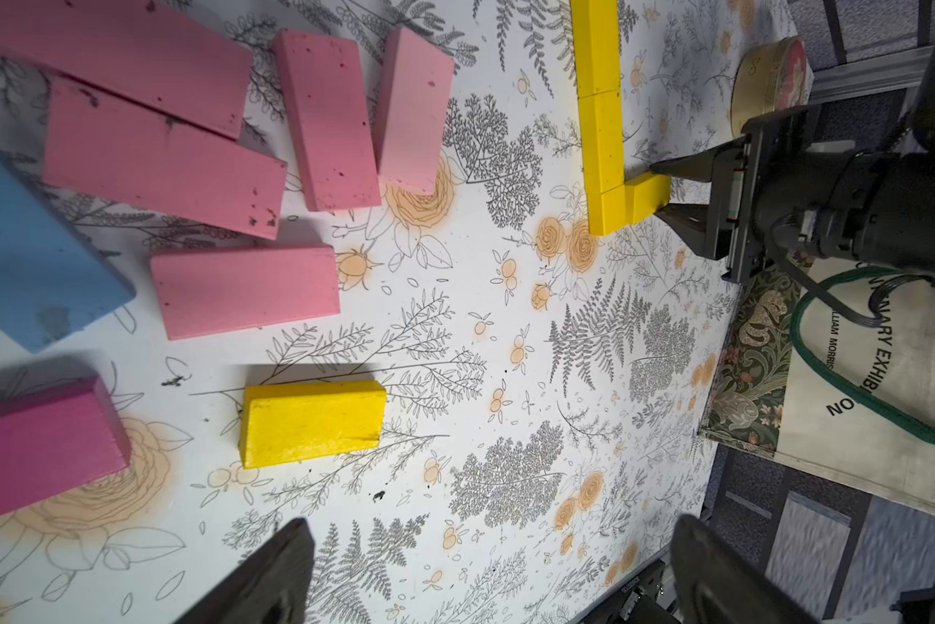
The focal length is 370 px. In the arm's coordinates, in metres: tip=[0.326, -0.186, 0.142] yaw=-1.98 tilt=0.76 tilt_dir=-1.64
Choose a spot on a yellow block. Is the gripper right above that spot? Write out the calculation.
Yellow block: at (302, 420)
Spot straight below the gripper: (336, 397)
Gap right in the image ≈ -0.015 m
Gap up in the image ≈ -0.005 m
Image right, in the arm's axes = (cos(yaw), sin(yaw)) = (cos(-1.98), sin(-1.98)) = (-0.398, -0.917)
Image up, in the arm's axes = (-sin(yaw), cos(yaw)) = (0.917, -0.398)
Move = gap right * image right + gap up * image up = -0.015 * (-0.398, -0.917) + (-0.005) * (0.917, -0.398) = (0.001, 0.016) m
New position = tip + move = (0.326, -0.186) + (0.001, 0.016) = (0.327, -0.170) m
Distance to move = sqrt(0.001^2 + 0.016^2) = 0.016 m
Lined up (within 0.02 m)? 0.016 < 0.02, so yes
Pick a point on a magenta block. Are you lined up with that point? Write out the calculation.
Magenta block: at (320, 69)
Spot straight below the gripper: (336, 397)
Gap right in the image ≈ 0.004 m
Gap up in the image ≈ 0.128 m
Image right, in the arm's axes = (cos(yaw), sin(yaw)) = (cos(-1.98), sin(-1.98)) = (-0.398, -0.917)
Image up, in the arm's axes = (-sin(yaw), cos(yaw)) = (0.917, -0.398)
Move = gap right * image right + gap up * image up = 0.004 * (-0.398, -0.917) + 0.128 * (0.917, -0.398) = (0.116, -0.055) m
New position = tip + move = (0.326, -0.186) + (0.116, -0.055) = (0.442, -0.241) m
Distance to move = sqrt(0.116^2 + (-0.055)^2) = 0.128 m
Lined up (within 0.02 m)? 0.128 >= 0.02, so no
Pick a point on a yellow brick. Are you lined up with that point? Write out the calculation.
Yellow brick: at (599, 107)
Spot straight below the gripper: (336, 397)
Gap right in the image ≈ 0.185 m
Gap up in the image ≈ 0.146 m
Image right, in the arm's axes = (cos(yaw), sin(yaw)) = (cos(-1.98), sin(-1.98)) = (-0.398, -0.917)
Image up, in the arm's axes = (-sin(yaw), cos(yaw)) = (0.917, -0.398)
Move = gap right * image right + gap up * image up = 0.185 * (-0.398, -0.917) + 0.146 * (0.917, -0.398) = (0.060, -0.228) m
New position = tip + move = (0.326, -0.186) + (0.060, -0.228) = (0.386, -0.414) m
Distance to move = sqrt(0.060^2 + (-0.228)^2) = 0.236 m
Lined up (within 0.02 m)? 0.236 >= 0.02, so no
